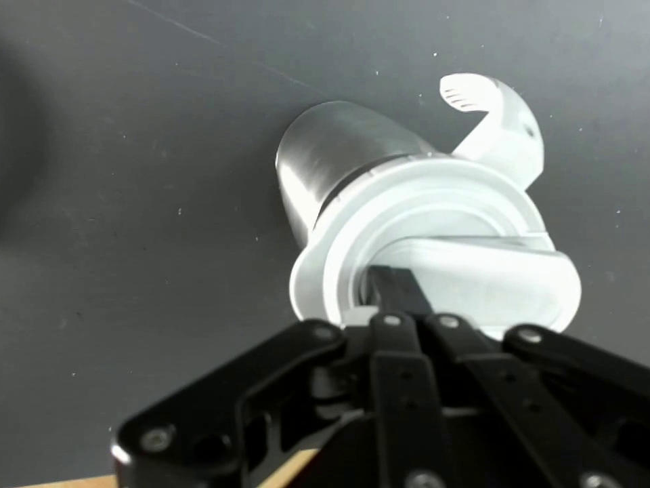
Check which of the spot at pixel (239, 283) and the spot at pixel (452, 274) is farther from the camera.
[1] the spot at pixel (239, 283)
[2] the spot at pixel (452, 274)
1
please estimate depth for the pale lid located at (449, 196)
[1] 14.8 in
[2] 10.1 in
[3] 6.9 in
3
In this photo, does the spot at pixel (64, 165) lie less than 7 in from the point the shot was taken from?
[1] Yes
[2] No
2
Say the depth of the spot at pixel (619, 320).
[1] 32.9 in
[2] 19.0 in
2
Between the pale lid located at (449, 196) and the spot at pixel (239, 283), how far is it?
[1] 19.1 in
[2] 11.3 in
2
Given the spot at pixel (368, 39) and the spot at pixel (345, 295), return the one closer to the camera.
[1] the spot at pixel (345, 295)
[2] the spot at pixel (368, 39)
1
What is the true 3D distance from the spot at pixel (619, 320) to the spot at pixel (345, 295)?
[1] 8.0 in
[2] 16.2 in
2
